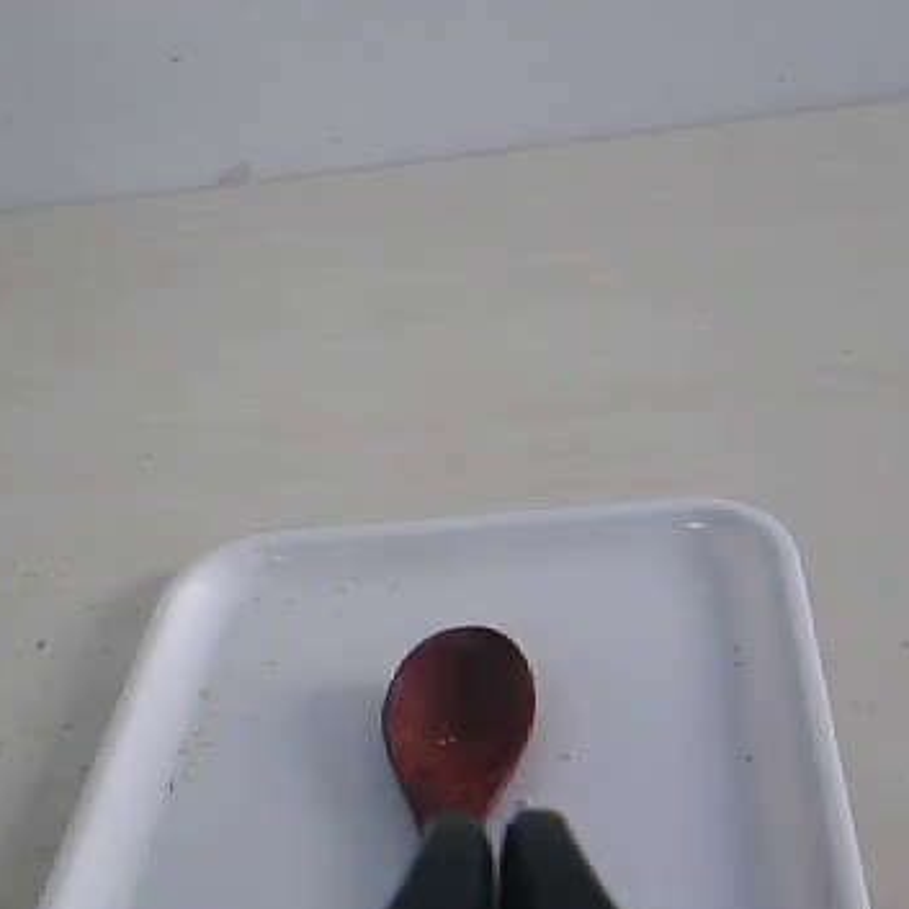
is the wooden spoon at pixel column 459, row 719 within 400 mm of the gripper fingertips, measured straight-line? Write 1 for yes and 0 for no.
1
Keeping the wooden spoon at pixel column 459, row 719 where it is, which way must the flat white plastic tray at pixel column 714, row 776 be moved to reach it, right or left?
left
